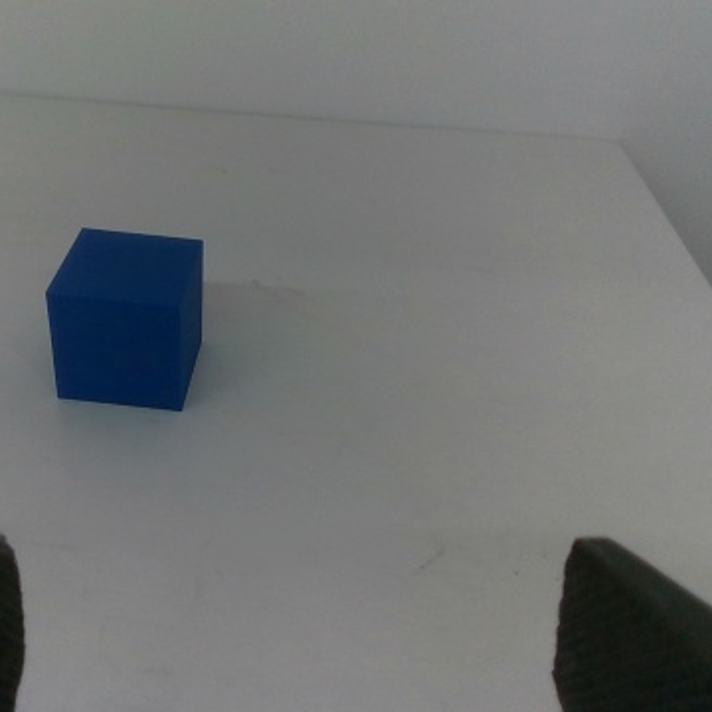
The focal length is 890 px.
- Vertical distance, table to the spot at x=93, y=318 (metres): 0.043
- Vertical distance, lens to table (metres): 0.241
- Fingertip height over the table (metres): 0.145
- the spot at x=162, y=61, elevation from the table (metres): 0.029
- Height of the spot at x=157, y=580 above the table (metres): 0.000
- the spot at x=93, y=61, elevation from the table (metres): 0.025
